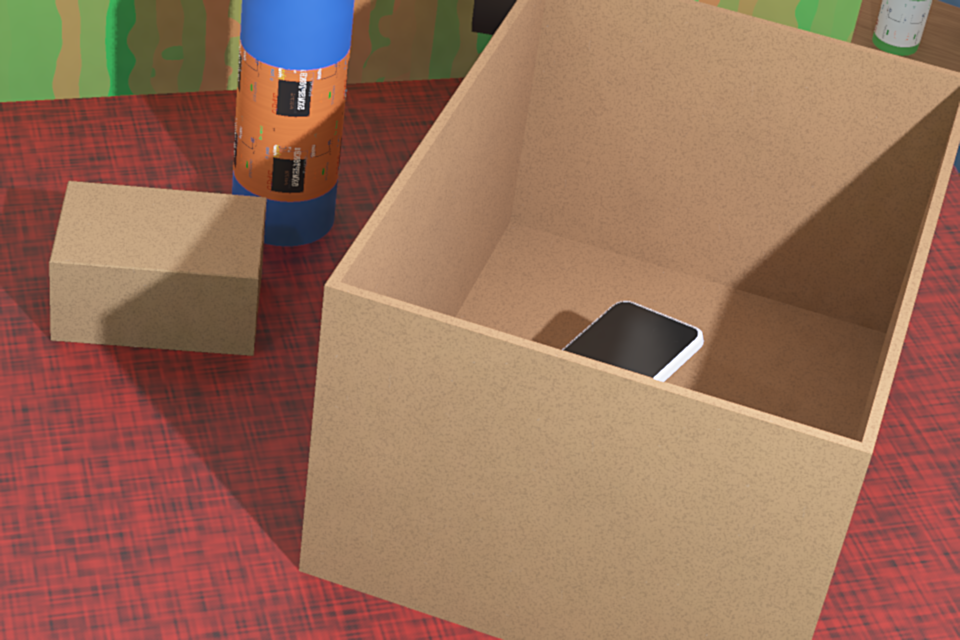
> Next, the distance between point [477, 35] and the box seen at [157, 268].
~0.49 metres
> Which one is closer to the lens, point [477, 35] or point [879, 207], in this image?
Point [879, 207]
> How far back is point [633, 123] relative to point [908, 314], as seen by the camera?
~0.31 metres
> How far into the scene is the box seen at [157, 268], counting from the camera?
~1.33 metres
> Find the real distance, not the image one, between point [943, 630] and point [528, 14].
~0.48 metres
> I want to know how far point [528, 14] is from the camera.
~1.37 metres
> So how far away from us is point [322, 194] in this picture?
~1.46 metres
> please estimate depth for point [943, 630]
~1.26 metres
